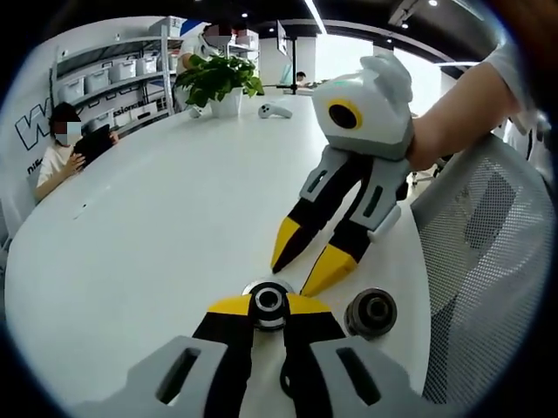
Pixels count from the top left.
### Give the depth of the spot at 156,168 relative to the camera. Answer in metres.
About 0.338 metres.

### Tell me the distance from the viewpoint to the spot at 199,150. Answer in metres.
About 0.399 metres from the camera.

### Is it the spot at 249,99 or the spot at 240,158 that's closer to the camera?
The nearer one is the spot at 240,158.

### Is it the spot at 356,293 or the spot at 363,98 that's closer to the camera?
The spot at 363,98.

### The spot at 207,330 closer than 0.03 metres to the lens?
No.

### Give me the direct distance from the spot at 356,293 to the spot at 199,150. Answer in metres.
It's about 0.426 metres.

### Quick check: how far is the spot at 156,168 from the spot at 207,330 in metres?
Approximately 0.391 metres.

